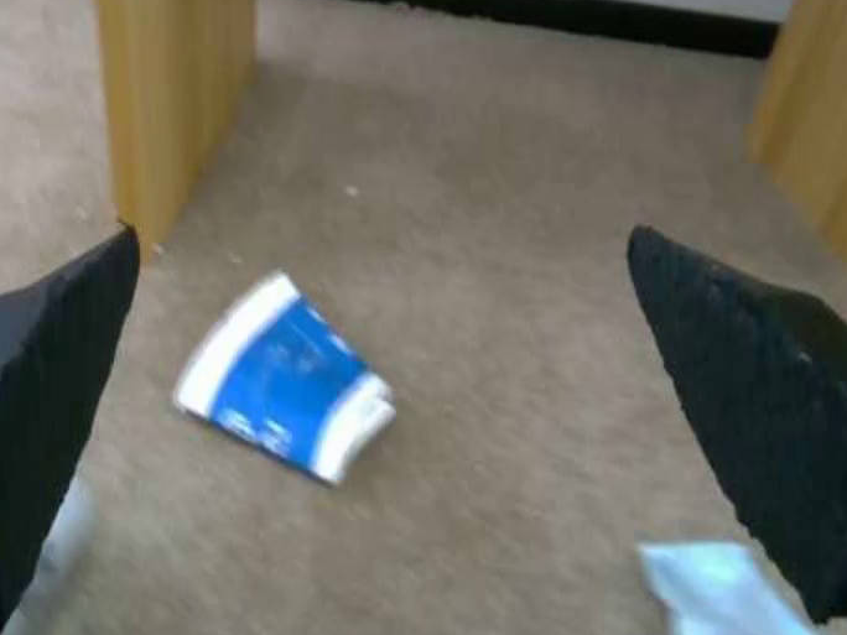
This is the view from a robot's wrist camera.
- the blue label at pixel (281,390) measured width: 7.1 centimeters
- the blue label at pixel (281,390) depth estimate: 40.8 centimeters
